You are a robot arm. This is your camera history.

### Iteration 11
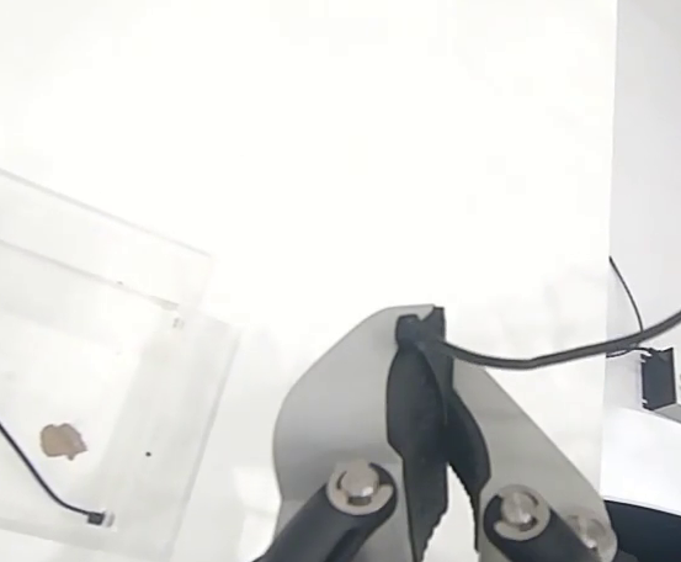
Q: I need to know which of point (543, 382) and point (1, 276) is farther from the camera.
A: Point (543, 382).
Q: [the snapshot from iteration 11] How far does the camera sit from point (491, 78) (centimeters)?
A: 38.3 centimetres.

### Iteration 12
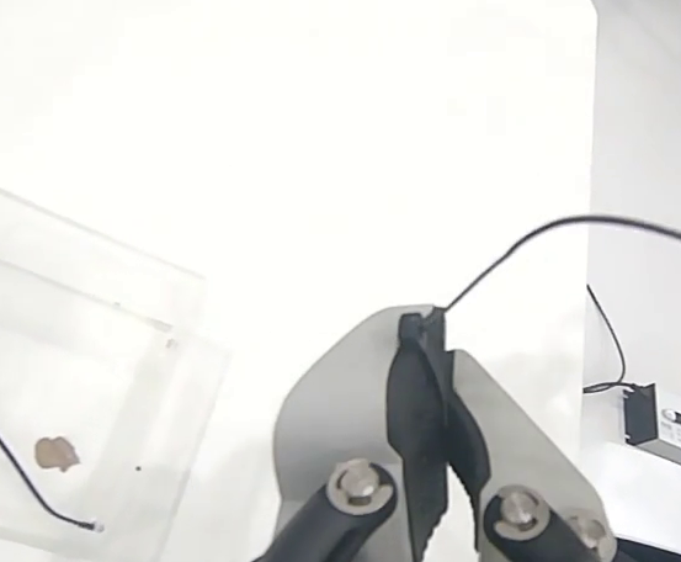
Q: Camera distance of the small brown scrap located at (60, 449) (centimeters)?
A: 21.4 centimetres.
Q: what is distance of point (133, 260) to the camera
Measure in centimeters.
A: 25.7 centimetres.

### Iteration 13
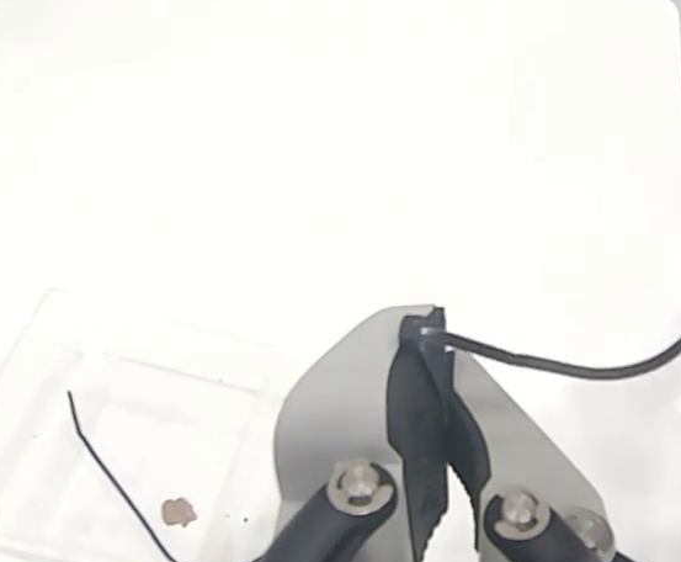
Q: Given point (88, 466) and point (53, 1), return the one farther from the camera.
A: Point (53, 1).
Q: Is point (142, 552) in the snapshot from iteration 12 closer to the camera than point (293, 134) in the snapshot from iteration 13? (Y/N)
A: Y.
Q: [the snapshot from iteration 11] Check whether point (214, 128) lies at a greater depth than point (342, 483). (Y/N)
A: Y.
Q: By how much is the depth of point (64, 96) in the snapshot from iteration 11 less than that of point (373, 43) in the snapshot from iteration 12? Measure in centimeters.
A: 13.4 centimetres.
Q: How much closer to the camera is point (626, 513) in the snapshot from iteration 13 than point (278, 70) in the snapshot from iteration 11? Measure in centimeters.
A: 5.3 centimetres.
